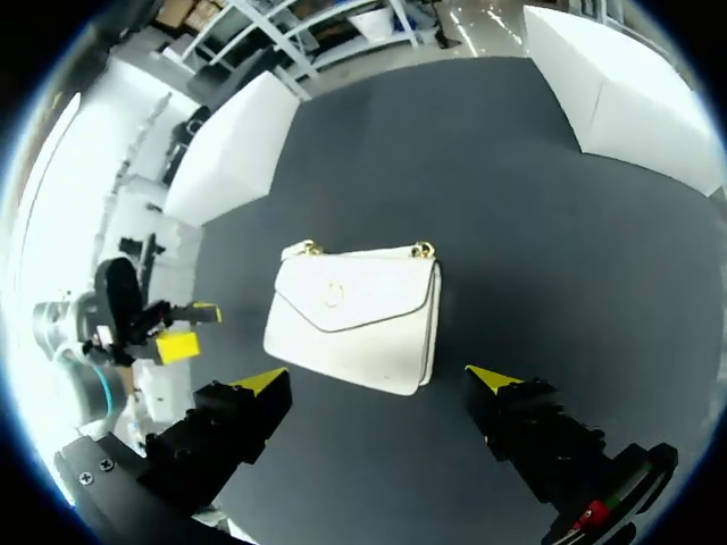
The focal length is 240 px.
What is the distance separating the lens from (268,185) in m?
0.439

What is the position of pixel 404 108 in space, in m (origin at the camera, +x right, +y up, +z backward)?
(0.051, 0.302, -0.338)

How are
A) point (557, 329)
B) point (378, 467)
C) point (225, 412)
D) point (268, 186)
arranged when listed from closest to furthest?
point (225, 412), point (557, 329), point (378, 467), point (268, 186)

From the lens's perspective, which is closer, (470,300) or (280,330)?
(470,300)

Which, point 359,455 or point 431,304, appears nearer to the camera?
point 431,304

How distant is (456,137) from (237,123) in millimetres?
403

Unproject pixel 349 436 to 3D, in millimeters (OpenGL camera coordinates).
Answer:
(-35, -205, -270)

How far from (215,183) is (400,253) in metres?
0.395

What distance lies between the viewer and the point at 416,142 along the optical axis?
0.314 m

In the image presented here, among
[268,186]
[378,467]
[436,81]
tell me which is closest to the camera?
[378,467]

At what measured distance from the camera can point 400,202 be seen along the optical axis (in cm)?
30.4

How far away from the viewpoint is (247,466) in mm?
345

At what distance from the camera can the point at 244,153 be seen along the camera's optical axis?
372 mm

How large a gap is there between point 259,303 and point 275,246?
103 millimetres

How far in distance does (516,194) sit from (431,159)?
127 mm

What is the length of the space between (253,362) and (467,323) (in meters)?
0.351

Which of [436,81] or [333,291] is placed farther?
[436,81]

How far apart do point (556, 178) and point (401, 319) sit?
0.859ft

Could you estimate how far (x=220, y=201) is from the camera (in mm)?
450

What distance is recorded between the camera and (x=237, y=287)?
0.422m

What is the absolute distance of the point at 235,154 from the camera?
355 mm

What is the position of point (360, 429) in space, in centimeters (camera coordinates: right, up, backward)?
(-1.9, -19.0, -26.6)

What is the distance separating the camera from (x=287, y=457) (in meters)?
0.304
